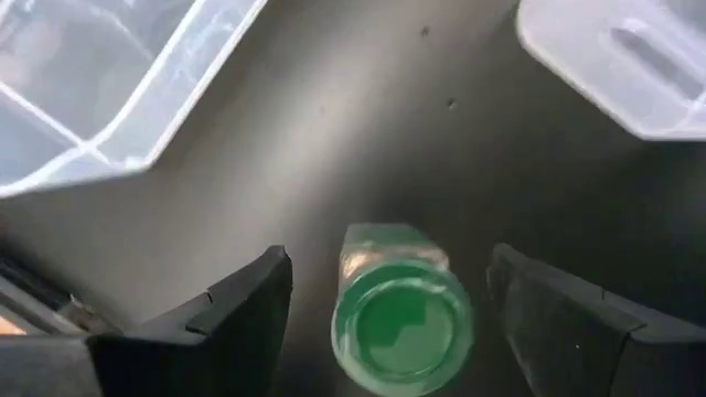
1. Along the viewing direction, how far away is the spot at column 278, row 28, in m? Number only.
0.215
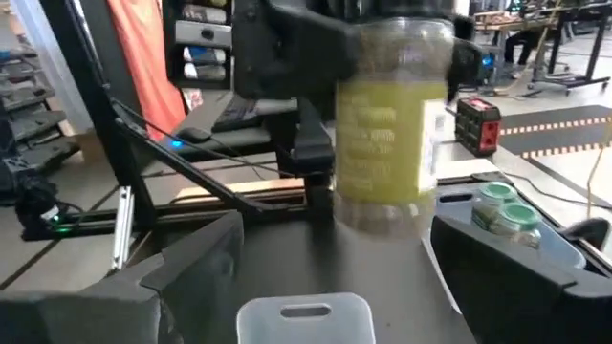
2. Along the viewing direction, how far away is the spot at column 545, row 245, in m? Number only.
0.374
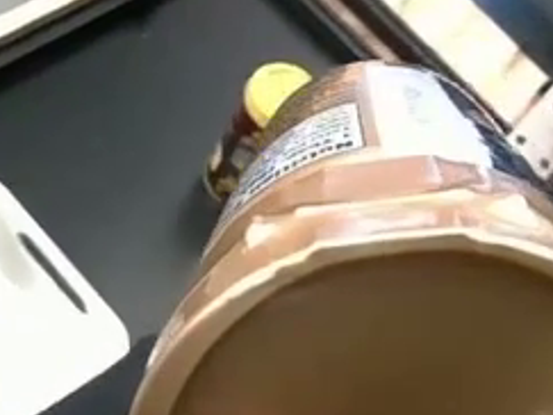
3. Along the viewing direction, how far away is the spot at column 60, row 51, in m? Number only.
0.553
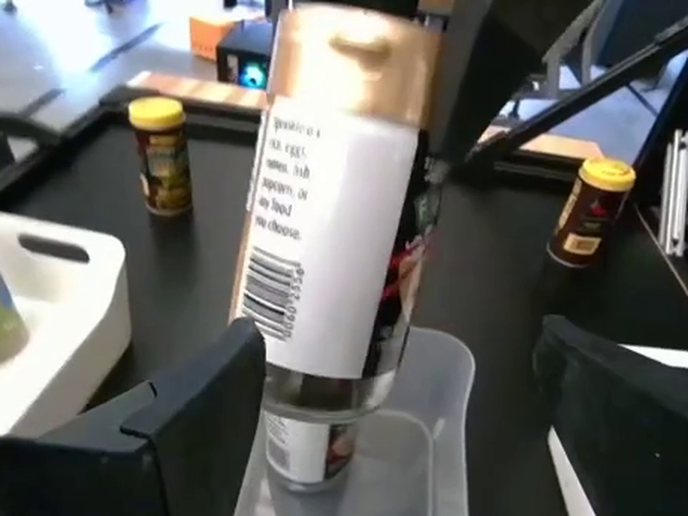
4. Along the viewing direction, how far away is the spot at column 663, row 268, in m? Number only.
0.536
